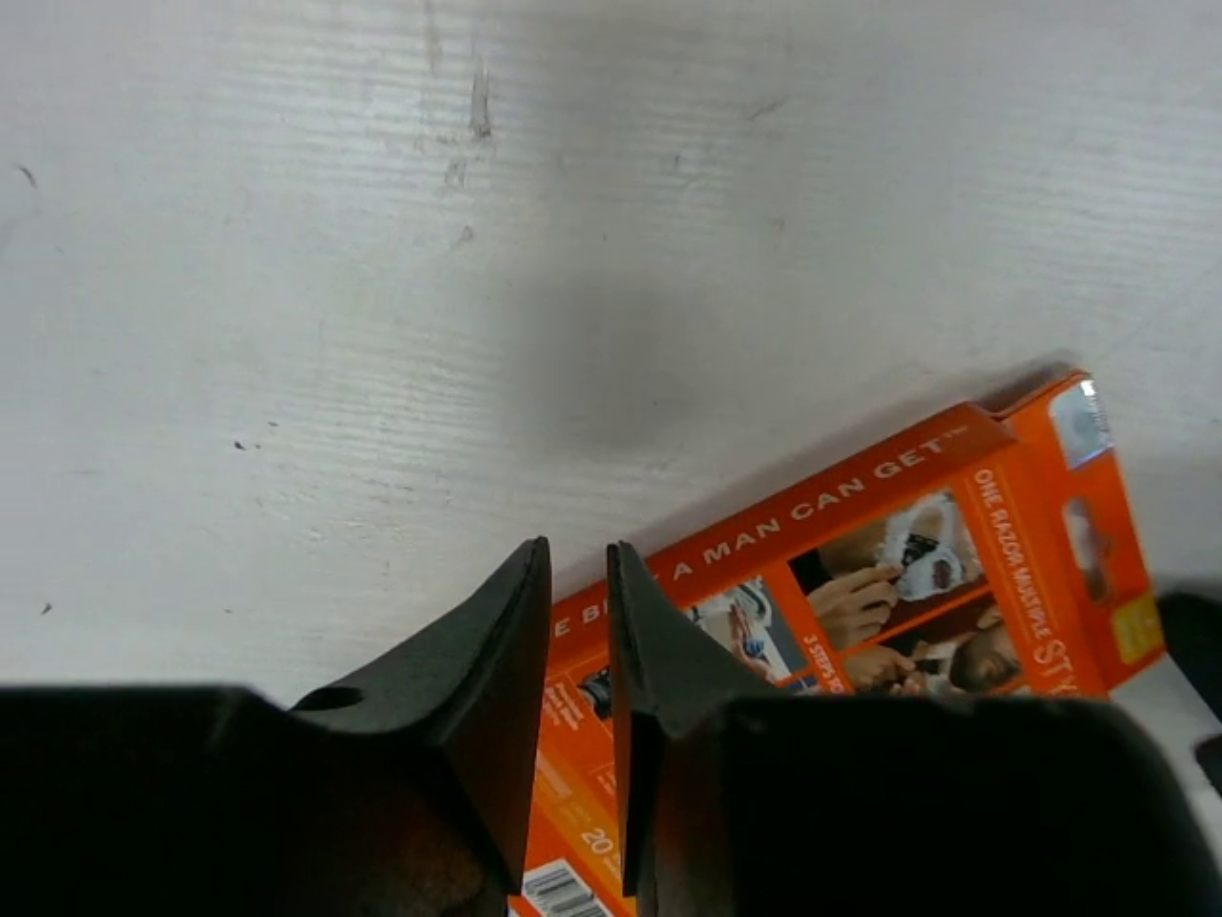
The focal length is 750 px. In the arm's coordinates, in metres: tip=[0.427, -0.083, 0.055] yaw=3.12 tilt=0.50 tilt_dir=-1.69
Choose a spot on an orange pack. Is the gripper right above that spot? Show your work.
Orange pack: pixel (961, 558)
Where the gripper would land: (581, 474)
Error right in the image ≈ 0.088 m
Error up in the image ≈ -0.013 m
Image right, in the arm's axes = (cos(yaw), sin(yaw)) = (cos(3.12), sin(3.12)) = (-1.000, 0.022)
Image up, in the arm's axes = (-sin(yaw), cos(yaw)) = (-0.022, -1.000)
Move = error right × image right + error up × image up = 0.088 × (-1.000, 0.022) + (-0.013) × (-0.022, -1.000) = (-0.088, 0.015) m
New position = tip + move = (0.427, -0.083) + (-0.088, 0.015) = (0.339, -0.068) m
Distance to move = √((-0.088)² + 0.015²) = 0.089 m
Lined up (within 0.02 m)? 0.089 ≥ 0.02, so no
